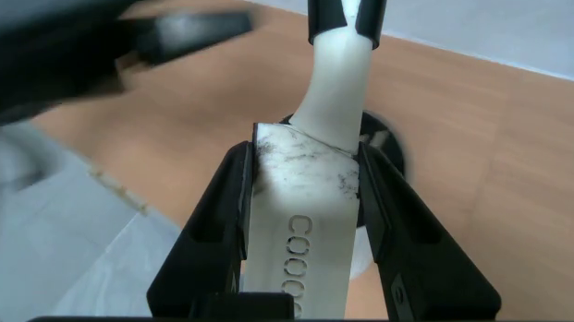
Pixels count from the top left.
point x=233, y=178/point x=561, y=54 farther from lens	point x=561, y=54
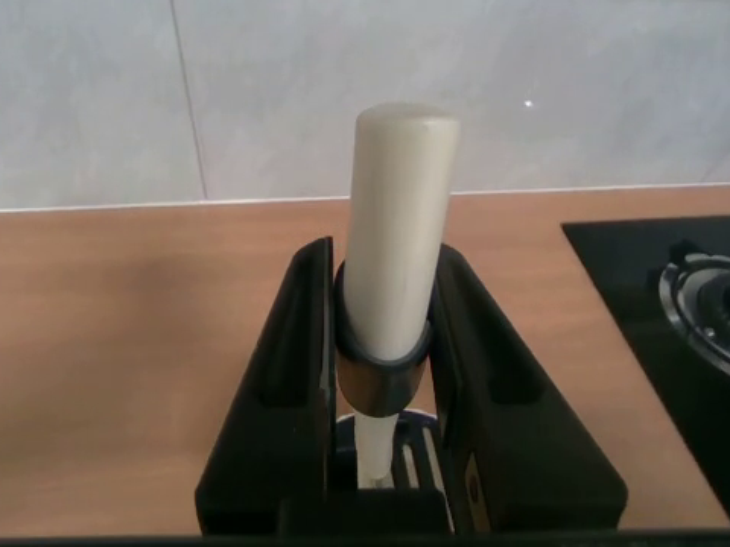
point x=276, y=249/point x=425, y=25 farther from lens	point x=276, y=249
